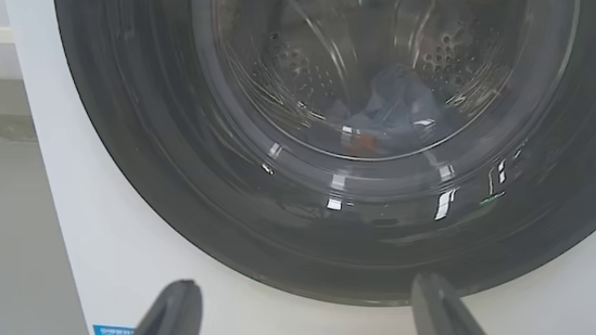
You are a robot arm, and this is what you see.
| the spot at pixel (199,165) to the spot at pixel (298,0) dist (millimetres) | 156 |
| d(the spot at pixel (478,271), the spot at pixel (298,174)) (millimetres) | 176 |
| distance from camera to the spot at pixel (478,271) (millimetres) | 437 |
| closer: the spot at pixel (135,134) or the spot at pixel (580,8) | spot at pixel (580,8) |
| est. distance the spot at pixel (135,134) to the spot at pixel (580,8) (millimetres) | 344 |
| estimated depth of the spot at pixel (298,174) (millimetres) | 468 |
| the spot at pixel (298,0) depth (millimetres) | 432 |
